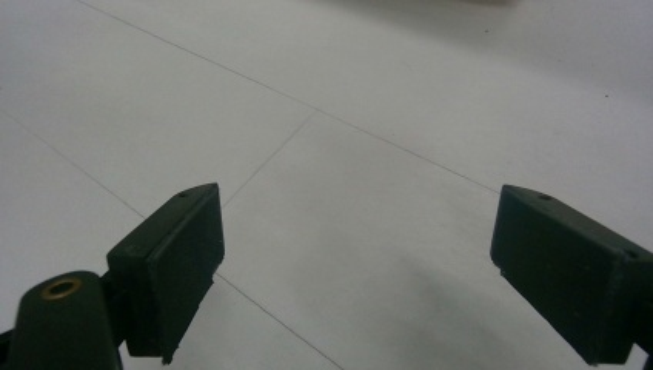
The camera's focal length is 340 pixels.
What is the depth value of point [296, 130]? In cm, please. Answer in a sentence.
The range from the camera to point [296, 130] is 16.9 cm.
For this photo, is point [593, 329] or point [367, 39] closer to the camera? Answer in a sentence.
Between point [367, 39] and point [593, 329], the nearer to the camera turns out to be point [593, 329].
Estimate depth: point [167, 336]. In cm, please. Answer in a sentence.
Measured from the camera, point [167, 336] is 6.7 cm away.
